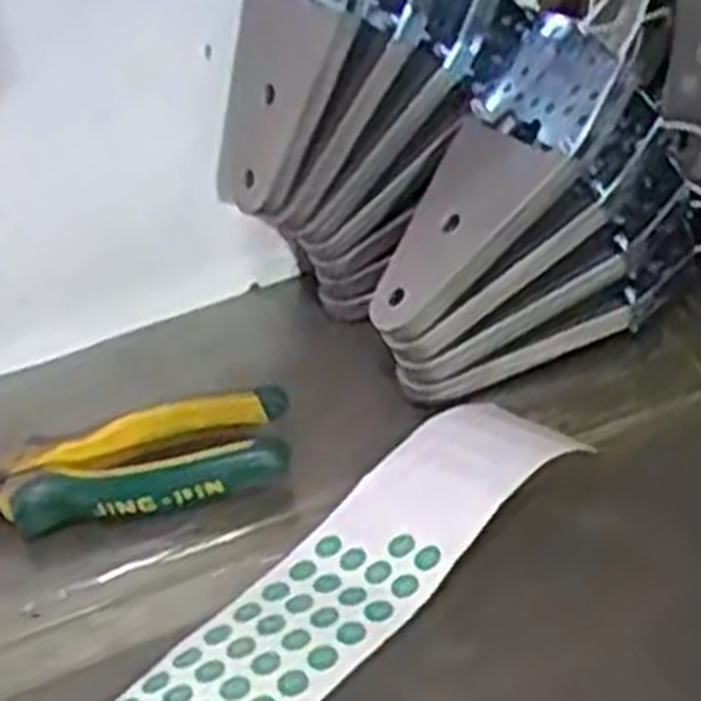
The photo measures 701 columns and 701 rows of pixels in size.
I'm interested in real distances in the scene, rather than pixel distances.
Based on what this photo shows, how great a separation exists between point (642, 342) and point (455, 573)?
15.9 cm

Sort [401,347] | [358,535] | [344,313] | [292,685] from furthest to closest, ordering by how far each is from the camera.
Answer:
[344,313]
[401,347]
[358,535]
[292,685]

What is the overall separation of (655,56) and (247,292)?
0.223m

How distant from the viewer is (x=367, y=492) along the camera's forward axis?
448 mm

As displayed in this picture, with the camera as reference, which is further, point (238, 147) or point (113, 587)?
point (238, 147)

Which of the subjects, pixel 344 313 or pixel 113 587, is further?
pixel 344 313

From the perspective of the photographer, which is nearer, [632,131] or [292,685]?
[292,685]

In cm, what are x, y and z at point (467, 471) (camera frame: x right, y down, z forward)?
(4.3, 4.5, 43.3)

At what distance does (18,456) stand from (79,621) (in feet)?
0.295

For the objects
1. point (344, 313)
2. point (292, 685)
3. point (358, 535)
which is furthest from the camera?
point (344, 313)

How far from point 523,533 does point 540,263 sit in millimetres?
111

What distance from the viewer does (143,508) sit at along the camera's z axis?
0.454 metres

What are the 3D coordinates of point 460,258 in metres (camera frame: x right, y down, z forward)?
(0.043, -0.036, 0.464)

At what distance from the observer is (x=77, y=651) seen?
40.8cm

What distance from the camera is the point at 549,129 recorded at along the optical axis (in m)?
0.459

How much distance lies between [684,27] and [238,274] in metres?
0.240

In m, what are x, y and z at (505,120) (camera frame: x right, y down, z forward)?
(0.063, -0.093, 0.480)

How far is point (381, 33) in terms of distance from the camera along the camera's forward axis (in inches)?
18.55

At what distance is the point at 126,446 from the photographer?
0.480 m

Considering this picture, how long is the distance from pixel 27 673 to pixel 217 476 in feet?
0.318

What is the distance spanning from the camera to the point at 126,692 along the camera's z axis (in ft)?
1.270

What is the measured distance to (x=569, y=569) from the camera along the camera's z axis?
40.7 centimetres

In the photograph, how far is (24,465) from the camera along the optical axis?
481 millimetres
